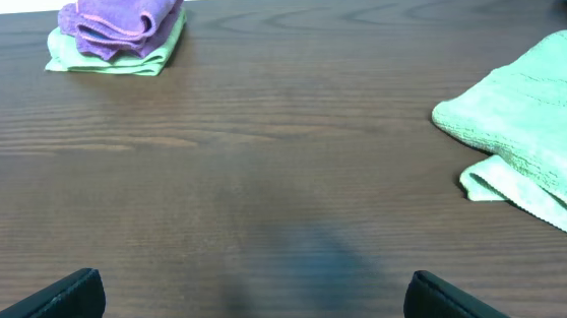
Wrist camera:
Prompt: How far should the hand move laterally to line up with the green cloth seen at <509, 118> (cm)? Return JSON. Count right as positive.
Response: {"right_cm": 24.4}

Prompt: how far do I still have to push forward to be even with the green cloth seen at <509, 118>
In cm, please. Return JSON.
Response: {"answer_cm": 22.7}

